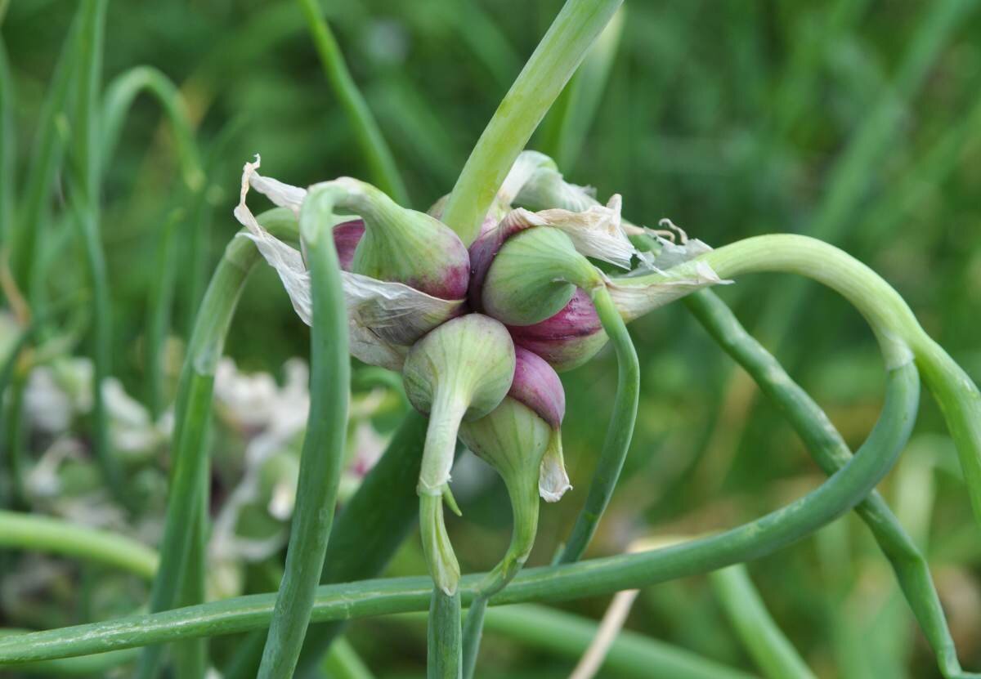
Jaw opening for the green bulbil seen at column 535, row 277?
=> 0.012 m
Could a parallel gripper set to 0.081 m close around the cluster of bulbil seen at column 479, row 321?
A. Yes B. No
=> A.
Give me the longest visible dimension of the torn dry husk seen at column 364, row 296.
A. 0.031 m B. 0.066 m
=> A.
